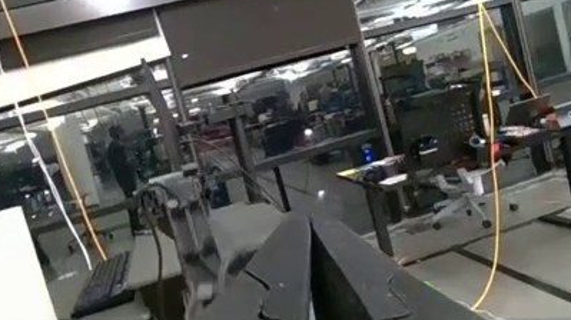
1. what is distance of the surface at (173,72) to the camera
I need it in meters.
3.515 meters
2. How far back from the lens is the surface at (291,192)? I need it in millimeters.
3788 millimeters
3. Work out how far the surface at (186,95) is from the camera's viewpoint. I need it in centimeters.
356.3 centimeters
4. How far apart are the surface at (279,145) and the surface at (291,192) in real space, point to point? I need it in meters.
0.395 meters
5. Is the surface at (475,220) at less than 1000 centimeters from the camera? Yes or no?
yes
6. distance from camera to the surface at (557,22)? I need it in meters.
4.458 meters
